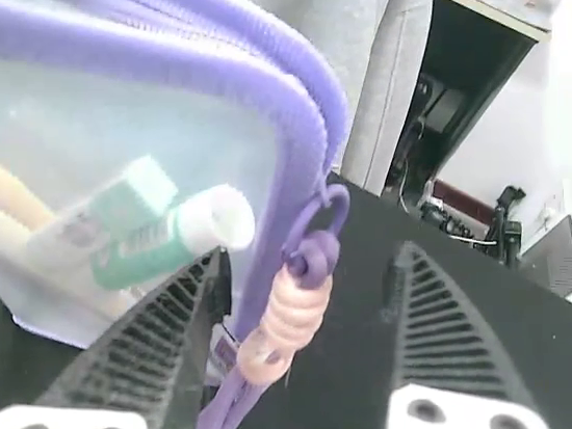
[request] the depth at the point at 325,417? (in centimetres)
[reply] 27.5 cm
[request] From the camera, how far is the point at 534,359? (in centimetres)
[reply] 35.8 cm
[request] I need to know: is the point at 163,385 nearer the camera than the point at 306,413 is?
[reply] Yep
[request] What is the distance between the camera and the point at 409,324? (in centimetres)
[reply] 9.8 cm
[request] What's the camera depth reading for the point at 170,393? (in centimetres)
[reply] 9.1 cm
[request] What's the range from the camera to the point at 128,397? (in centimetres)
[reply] 8.9 cm
